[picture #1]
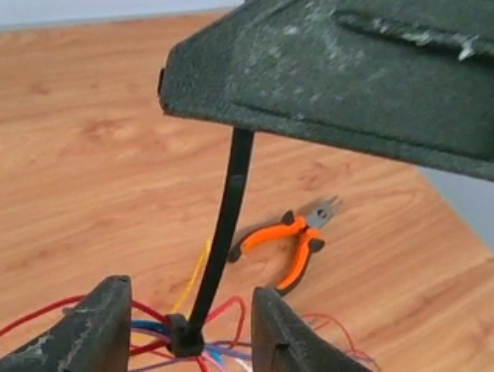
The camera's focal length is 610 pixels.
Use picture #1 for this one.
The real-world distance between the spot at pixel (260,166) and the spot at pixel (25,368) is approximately 56.5 cm.
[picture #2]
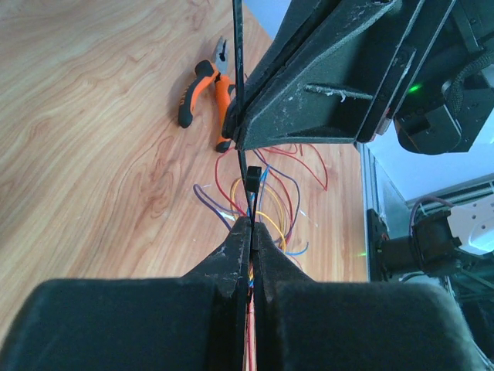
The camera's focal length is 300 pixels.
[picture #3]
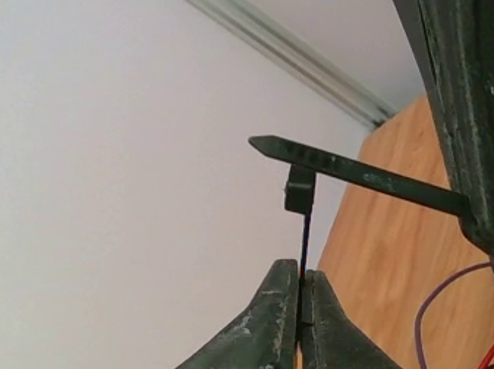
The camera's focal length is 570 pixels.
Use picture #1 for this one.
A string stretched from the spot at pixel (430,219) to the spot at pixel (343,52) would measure 62.9 cm.
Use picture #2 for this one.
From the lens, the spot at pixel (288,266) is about 8.8 cm away.
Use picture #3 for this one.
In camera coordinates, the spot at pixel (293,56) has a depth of 81.3 cm.
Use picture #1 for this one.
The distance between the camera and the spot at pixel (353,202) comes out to 67.4 cm.
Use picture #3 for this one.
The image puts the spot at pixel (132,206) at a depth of 65.3 cm.
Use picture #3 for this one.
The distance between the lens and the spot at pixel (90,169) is 65.1 cm.
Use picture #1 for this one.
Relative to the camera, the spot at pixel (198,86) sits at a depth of 11.4 cm.
